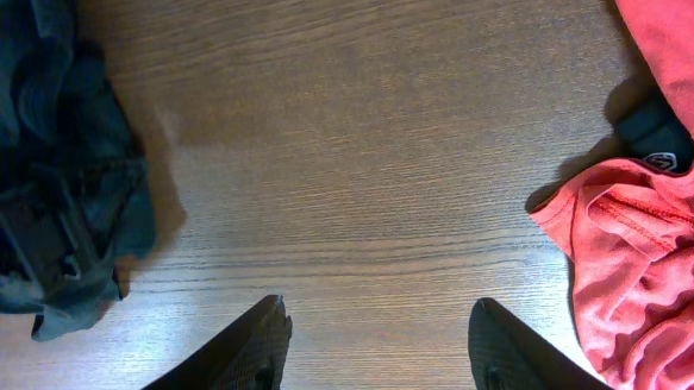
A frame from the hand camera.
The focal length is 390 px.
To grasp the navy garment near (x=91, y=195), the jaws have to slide left.
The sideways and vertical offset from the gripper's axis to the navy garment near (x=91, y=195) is 0.177 m left and 0.038 m down.
